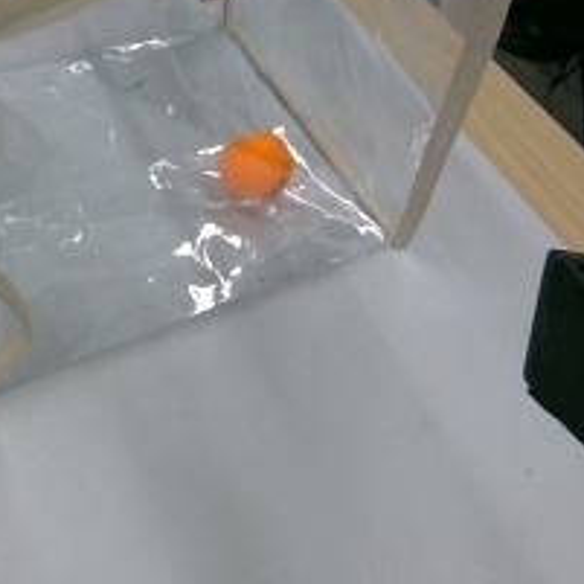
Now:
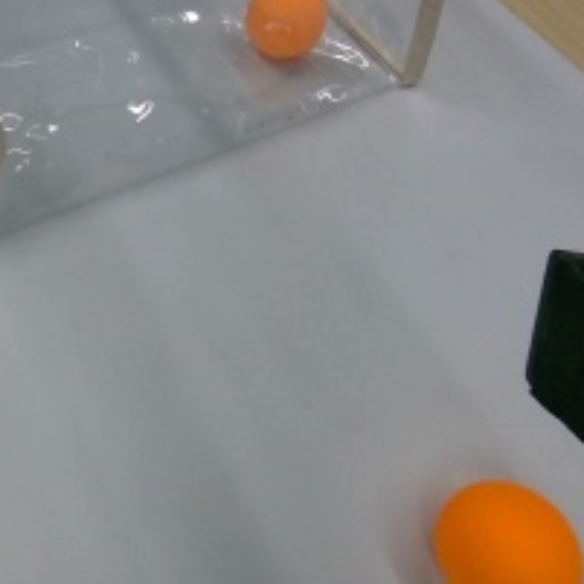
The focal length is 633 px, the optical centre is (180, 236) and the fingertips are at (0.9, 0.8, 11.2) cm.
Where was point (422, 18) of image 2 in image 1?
[420, 180]
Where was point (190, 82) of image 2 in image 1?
[197, 233]
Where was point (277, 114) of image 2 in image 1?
[276, 271]
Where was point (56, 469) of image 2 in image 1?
out of view
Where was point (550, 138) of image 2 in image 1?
[527, 308]
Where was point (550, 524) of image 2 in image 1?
out of view
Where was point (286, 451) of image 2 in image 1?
out of view
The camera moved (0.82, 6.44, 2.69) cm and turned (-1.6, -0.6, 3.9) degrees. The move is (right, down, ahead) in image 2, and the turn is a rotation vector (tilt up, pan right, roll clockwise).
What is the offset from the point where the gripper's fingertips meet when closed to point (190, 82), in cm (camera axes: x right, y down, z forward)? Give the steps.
Match in image 1: (197, 233)
Lens distortion: small
Corrected for the turn = (197, 233) rotated by (1.6, 0.6, -3.9) degrees = (203, 214)
Disparity in y = 214 − 82 = 132 px
Pixels from centre = 214 − 236 = -22 px
Depth = (focal length × move down − pixels from centre × move ahead) / disparity = (633 × 6.44 − (-22) × 2.69) / 132 = (4076.52 − (-59.18)) / 132 = 4135.7 / 132 = 31.3 cm
Right of the camera = (x − centre x) × depth / focal length = (190 − 180) × 31.3 / 633 = 0.5 cm
Down from the camera = (y − centre y) × depth / focal length = (82 − 236) × 31.3 / 633 = -7.6 cm
From the fingertips = (right, down, depth) − fingertips = (0.5, -7.6, 31.3) − (0.9, 0.8, 11.2) = (-0.4, -8.4, 20.1) cm
Would closing now pinch that exact spot? no
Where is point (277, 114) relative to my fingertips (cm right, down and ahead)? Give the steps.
Match in image 1: (276, 271)
Lens distortion: small
Corrected for the turn = (276, 271) rotated by (1.6, 0.6, -3.9) degrees = (284, 247)
Disparity in y = 247 − 114 = 133 px
Pixels from centre = 247 − 236 = 11 px
Depth = (focal length × move down − pixels from centre × move ahead) / disparity = (633 × 6.44 − 11 × 2.69) / 133 = (4076.52 − 29.59) / 133 = 4046.93 / 133 = 30.4 cm
Right of the camera = (x − centre x) × depth / focal length = (277 − 180) × 30.4 / 633 = 4.7 cm
Down from the camera = (y − centre y) × depth / focal length = (114 − 236) × 30.4 / 633 = -5.9 cm
From the fingertips = (right, down, depth) − fingertips = (4.7, -5.9, 30.4) − (0.9, 0.8, 11.2) = (3.8, -6.7, 19.2) cm
Would closing now pinch that exact spot? no
